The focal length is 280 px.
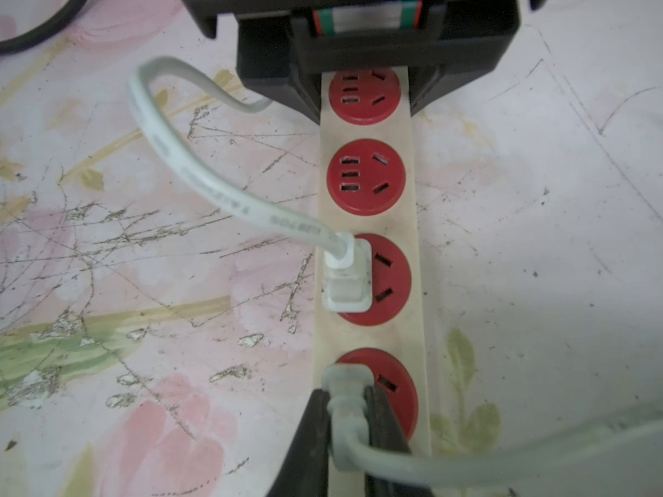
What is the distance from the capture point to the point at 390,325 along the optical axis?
0.378 feet

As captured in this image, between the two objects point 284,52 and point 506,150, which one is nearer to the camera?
point 284,52

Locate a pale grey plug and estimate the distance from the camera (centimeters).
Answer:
(344,387), 9.3 centimeters

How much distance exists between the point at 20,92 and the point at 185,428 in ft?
0.861

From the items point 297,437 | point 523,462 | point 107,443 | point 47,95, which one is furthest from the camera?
point 47,95

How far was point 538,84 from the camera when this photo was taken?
0.171 m

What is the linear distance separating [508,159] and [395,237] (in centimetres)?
9.6

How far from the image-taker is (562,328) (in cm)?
13.6

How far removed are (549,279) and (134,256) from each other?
0.238 metres

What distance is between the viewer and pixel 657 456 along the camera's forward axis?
0.392ft

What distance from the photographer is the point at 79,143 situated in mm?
202

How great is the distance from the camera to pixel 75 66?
220mm

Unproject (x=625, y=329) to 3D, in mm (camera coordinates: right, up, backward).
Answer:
(148, -38, -133)

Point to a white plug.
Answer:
[348,279]

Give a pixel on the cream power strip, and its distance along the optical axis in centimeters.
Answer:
(366,131), 14.0 centimeters

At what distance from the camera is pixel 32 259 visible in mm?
183

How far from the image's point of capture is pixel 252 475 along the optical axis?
0.139 metres

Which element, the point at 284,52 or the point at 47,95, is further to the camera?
the point at 47,95

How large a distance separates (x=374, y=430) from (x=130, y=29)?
306mm

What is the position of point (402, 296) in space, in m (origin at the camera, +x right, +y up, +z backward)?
(0.030, -0.019, -0.116)
